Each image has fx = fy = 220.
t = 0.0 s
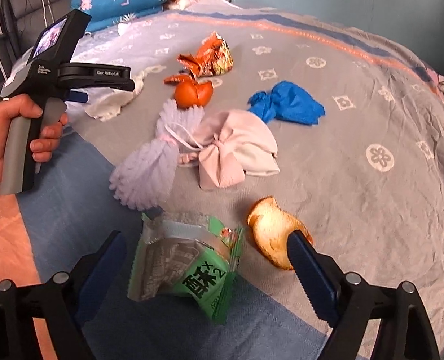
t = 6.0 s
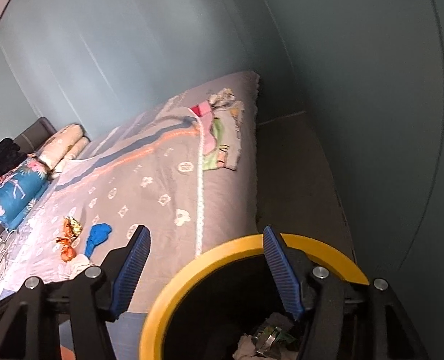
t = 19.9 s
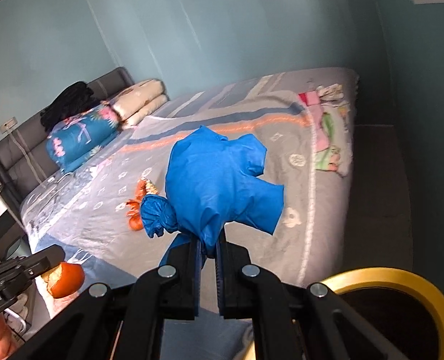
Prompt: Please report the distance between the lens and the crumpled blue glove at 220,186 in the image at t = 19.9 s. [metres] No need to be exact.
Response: 0.11 m

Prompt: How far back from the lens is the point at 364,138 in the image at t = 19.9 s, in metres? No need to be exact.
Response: 1.29 m

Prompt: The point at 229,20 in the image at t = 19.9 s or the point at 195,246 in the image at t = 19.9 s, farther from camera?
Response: the point at 229,20 in the image at t = 19.9 s

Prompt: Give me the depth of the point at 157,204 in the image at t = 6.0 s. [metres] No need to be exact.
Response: 0.57 m

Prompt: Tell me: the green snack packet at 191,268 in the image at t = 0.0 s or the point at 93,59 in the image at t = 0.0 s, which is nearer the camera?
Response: the green snack packet at 191,268 in the image at t = 0.0 s

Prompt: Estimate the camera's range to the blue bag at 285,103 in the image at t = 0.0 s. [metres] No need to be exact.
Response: 0.27 m

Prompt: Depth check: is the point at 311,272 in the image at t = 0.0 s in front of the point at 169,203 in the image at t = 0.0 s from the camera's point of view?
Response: yes

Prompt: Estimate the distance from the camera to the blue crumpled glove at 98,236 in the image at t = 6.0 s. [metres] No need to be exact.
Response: 0.55 m

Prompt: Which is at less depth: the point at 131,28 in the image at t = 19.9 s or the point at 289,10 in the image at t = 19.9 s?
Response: the point at 289,10 in the image at t = 19.9 s

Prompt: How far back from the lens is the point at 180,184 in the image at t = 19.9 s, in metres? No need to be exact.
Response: 0.11 m

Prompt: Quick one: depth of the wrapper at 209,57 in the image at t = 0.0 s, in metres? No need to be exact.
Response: 0.35 m

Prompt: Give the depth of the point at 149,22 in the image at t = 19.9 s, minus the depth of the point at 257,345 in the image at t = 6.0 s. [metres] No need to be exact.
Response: 1.38 m

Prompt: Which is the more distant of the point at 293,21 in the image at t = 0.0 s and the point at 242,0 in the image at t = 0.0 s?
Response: the point at 242,0 in the image at t = 0.0 s

